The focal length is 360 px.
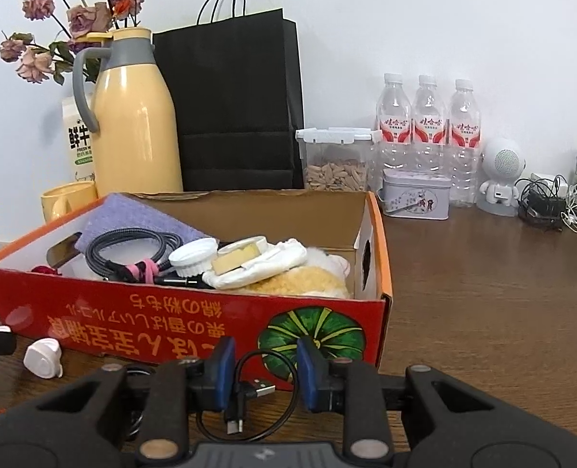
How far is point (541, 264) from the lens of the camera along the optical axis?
1.193 feet

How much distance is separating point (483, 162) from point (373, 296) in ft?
1.62

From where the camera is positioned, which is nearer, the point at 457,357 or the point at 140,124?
the point at 457,357

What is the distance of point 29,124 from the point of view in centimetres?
78.2

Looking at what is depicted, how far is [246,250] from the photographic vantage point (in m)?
0.24

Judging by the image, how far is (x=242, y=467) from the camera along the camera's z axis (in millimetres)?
48

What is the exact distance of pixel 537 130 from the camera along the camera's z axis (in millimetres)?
546

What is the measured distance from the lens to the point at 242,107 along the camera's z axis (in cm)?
55.4

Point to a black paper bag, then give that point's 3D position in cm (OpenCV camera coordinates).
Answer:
(237, 105), at (-8.1, -21.1, 55.6)

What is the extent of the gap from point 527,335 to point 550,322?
0.137ft

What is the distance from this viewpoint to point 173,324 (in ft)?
0.65

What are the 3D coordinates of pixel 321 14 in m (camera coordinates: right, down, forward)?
(0.066, -0.407, 0.570)

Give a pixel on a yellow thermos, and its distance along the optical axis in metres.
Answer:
[136,129], 0.464 metres

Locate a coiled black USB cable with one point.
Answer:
[261, 391]

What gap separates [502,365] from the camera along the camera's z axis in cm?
21.3

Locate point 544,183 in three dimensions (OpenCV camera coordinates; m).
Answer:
(0.456, -0.099, 0.515)

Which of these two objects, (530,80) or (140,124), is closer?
(140,124)

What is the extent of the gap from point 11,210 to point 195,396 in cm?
119.9

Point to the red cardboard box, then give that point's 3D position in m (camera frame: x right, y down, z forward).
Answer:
[169,312], at (-0.069, 0.045, 0.196)

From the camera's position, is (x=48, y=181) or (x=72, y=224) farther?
(x=48, y=181)

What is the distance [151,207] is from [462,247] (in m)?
0.38
